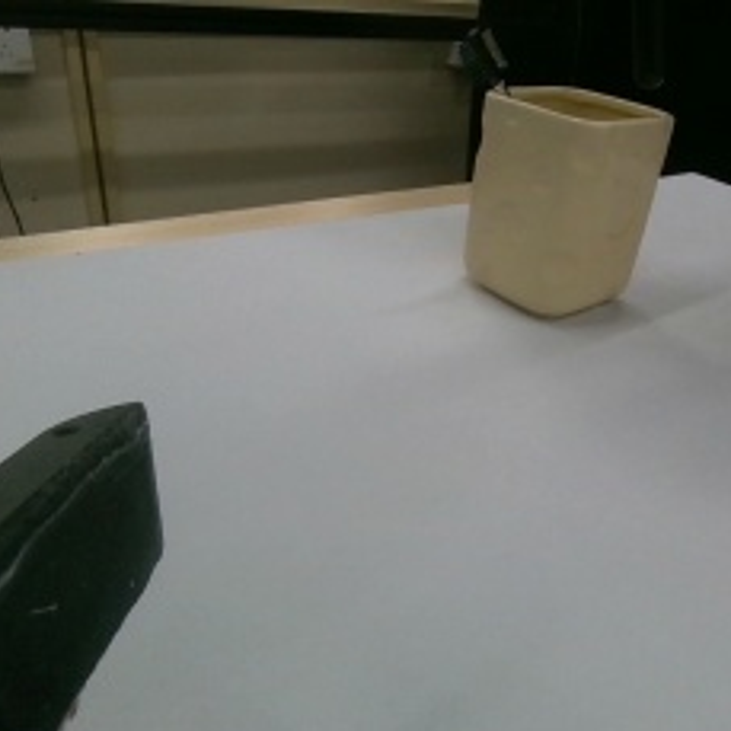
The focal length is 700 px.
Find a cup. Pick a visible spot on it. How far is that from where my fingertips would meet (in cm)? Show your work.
Where the fingertips would meet: pixel (471, 430), depth ≈ 11.4 cm
Cup: pixel (572, 142), depth ≈ 33.4 cm
Forward = object depth - fingertip depth = 33.4 - 11.4 = 22.0 cm
Right of the fingertips ≈ 6.8 cm
Down from the fingertips ≈ -12.4 cm
Straight-line distance = √(forward² + right² + down²) = √(22.0² + 6.8² + (-12.4)²) = 26.2 cm
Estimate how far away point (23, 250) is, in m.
0.45
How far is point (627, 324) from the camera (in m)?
0.40
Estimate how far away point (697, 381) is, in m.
0.35
